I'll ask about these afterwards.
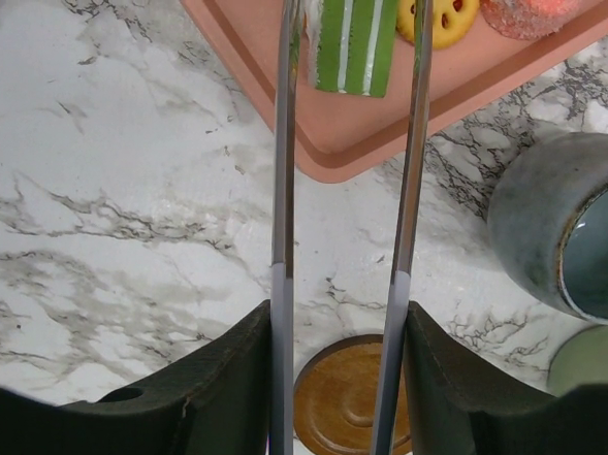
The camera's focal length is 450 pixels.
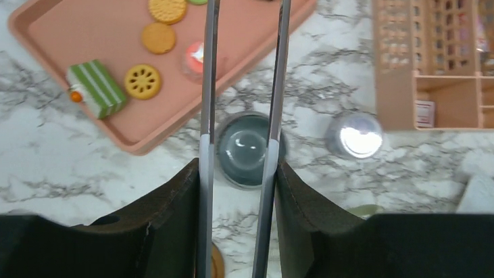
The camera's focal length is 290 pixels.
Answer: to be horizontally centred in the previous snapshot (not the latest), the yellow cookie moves left.
